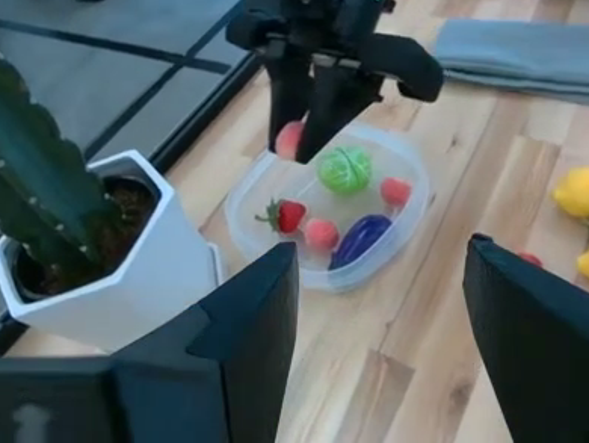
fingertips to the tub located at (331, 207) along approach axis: 35 centimetres.
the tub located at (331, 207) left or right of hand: Left.
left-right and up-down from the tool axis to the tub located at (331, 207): Left: 1 centimetre and down: 14 centimetres.
